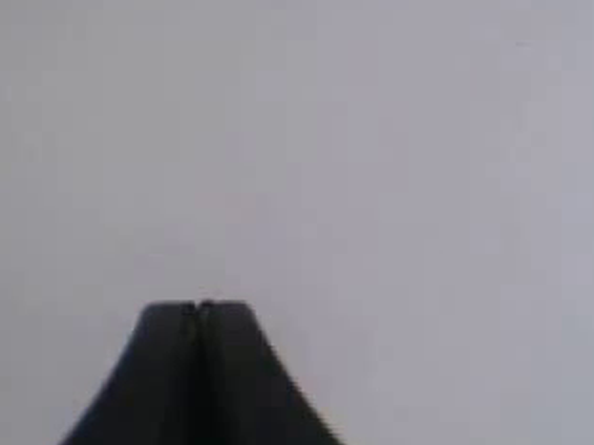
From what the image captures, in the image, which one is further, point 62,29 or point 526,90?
point 526,90

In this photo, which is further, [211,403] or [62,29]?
[62,29]

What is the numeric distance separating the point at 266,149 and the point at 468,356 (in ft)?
0.80

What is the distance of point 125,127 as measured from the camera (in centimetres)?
65.8

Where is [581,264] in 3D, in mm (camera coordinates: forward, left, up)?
(775, -220, -30)

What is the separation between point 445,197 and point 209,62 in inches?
8.29

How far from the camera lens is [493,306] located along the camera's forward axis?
0.78m

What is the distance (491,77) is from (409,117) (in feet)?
0.22

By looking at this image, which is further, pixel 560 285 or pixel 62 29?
pixel 560 285

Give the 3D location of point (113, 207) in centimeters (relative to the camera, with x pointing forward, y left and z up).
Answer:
(67.6, 13.3, 1.0)

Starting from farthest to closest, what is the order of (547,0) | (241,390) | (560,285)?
(560,285)
(547,0)
(241,390)

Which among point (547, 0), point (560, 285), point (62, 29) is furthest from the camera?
point (560, 285)

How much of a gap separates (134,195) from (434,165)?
22.6 centimetres

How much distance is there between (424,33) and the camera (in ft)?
2.25

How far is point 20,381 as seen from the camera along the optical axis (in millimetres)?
698

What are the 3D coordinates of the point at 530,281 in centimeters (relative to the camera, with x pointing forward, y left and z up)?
(77.1, -18.0, -4.4)

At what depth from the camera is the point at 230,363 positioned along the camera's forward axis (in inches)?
3.88

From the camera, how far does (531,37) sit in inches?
27.50

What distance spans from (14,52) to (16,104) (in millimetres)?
36

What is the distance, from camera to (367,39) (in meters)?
0.68

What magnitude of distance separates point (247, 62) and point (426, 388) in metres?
0.31

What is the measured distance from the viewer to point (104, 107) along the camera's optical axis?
64.7 centimetres

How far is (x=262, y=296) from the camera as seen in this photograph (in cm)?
73.8
